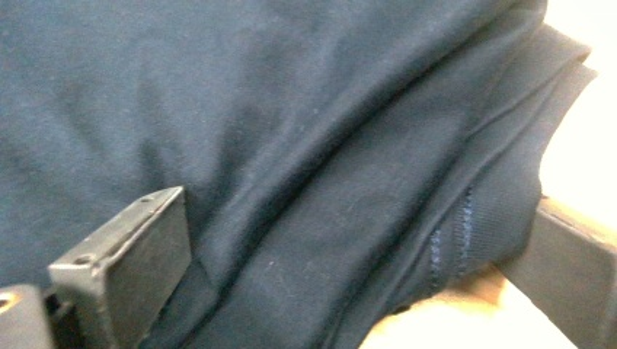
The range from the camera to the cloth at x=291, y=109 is 9.3 centimeters.
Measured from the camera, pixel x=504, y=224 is 7.8 centimeters away.
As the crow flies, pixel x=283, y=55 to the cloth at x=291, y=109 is 1.9 centimeters.
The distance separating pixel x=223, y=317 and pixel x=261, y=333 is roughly 1.1 centimeters.
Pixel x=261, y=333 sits 8.0 centimeters from the camera.
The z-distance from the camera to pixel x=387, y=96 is 8.5 centimeters.
